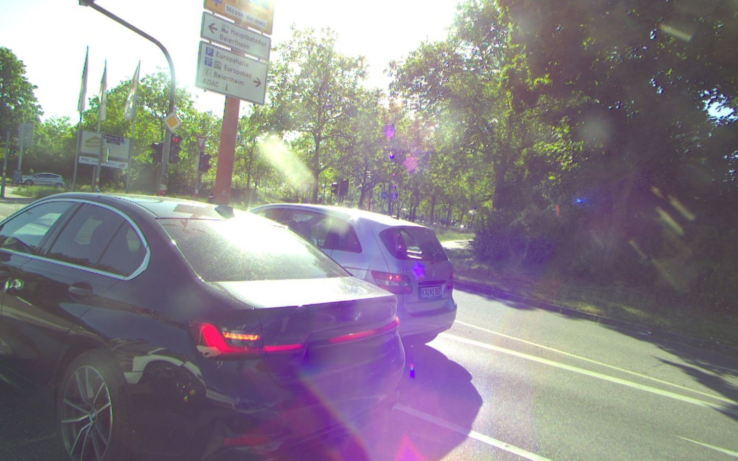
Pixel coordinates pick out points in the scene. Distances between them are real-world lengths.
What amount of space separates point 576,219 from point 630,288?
126 inches

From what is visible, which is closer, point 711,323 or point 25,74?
point 711,323

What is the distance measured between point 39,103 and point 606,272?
6693 centimetres

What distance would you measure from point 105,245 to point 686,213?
17.2 metres

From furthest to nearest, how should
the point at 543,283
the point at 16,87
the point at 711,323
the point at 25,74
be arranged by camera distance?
the point at 25,74 → the point at 16,87 → the point at 543,283 → the point at 711,323

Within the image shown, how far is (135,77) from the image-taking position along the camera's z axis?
36.1 m

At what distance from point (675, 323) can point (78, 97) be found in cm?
3697

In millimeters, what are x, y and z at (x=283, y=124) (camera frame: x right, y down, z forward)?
(-5696, -6934, 33235)

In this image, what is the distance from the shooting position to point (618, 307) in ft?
37.4

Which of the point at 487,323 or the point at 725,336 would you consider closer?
the point at 487,323

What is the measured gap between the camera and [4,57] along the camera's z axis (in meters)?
56.9

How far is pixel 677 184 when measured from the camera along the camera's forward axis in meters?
15.2

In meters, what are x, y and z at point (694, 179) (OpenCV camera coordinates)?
(10.34, -1.58, 14.93)

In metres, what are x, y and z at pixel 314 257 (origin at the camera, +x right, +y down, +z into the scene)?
(-0.38, 0.18, 3.51)

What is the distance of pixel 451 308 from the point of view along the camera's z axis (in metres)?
5.92

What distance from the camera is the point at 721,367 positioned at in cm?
737

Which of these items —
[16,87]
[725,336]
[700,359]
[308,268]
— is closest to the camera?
[308,268]

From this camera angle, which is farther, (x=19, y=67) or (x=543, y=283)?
(x=19, y=67)

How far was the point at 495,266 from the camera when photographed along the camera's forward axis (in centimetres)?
1666

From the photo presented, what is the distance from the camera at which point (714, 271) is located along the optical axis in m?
11.8

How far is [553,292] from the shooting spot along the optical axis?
41.0ft

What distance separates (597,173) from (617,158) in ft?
4.00

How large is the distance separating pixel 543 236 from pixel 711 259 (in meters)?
4.56
